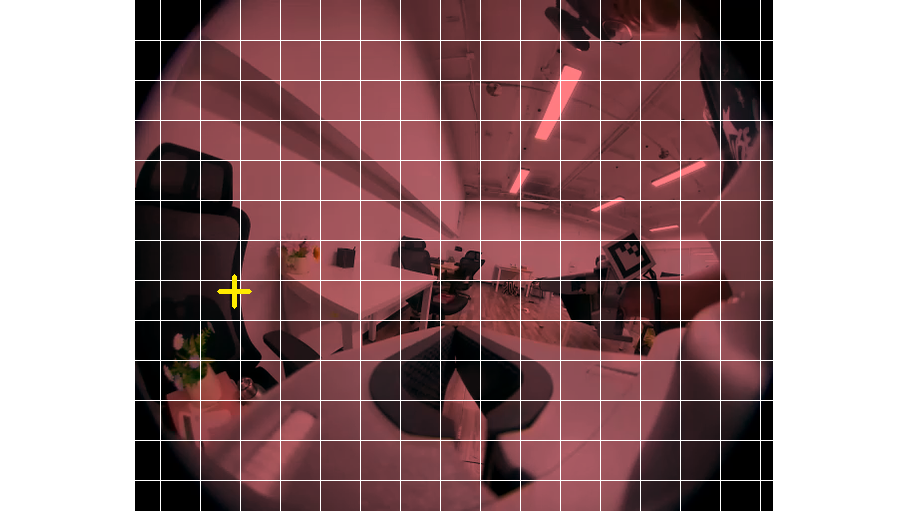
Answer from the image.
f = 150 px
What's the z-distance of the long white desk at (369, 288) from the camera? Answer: The depth is 0.594 metres.
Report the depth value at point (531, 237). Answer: It's roughly 4.775 metres from the lens.
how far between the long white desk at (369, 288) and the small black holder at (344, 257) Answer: Estimated: 0.412 metres.
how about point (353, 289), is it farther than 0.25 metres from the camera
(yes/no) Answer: Yes.
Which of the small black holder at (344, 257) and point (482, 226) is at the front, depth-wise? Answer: The small black holder at (344, 257), by the look of it.
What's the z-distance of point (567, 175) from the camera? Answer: Estimated at 3.098 metres.
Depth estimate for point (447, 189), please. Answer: Approximately 2.679 metres.
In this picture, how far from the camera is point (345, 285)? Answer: Maybe 0.556 metres.
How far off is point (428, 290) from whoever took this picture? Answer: The camera is 1.119 metres from point (428, 290).
